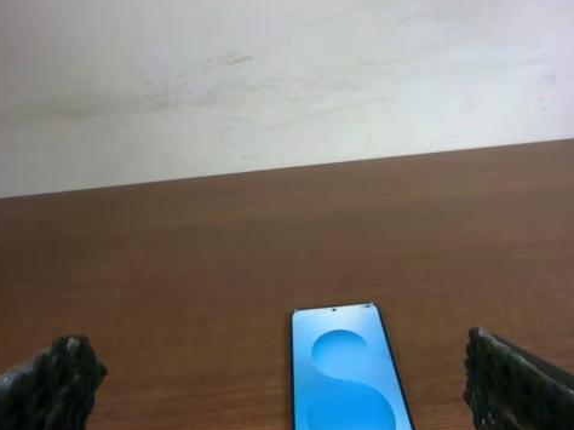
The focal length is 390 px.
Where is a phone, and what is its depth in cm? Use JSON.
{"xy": [348, 391], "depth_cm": 26.4}
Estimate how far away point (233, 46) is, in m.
0.534
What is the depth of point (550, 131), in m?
0.603
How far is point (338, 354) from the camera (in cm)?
29.2
